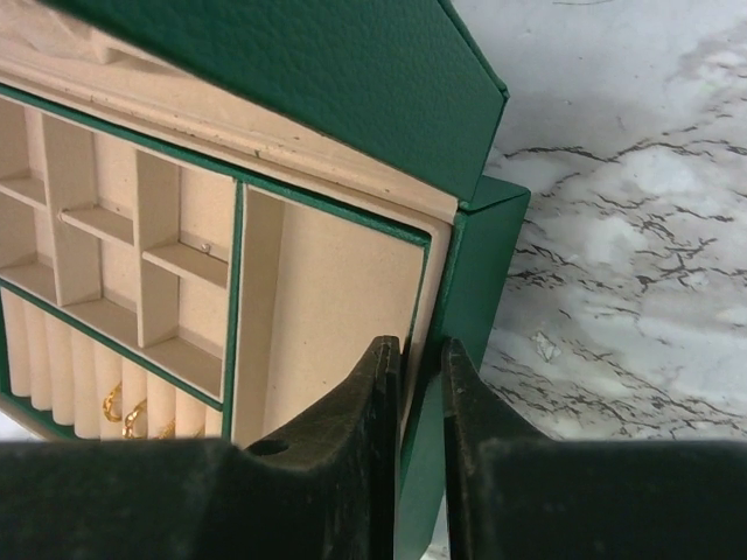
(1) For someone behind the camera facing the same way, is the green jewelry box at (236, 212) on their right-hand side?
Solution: No
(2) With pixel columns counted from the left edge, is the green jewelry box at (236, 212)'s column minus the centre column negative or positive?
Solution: Negative
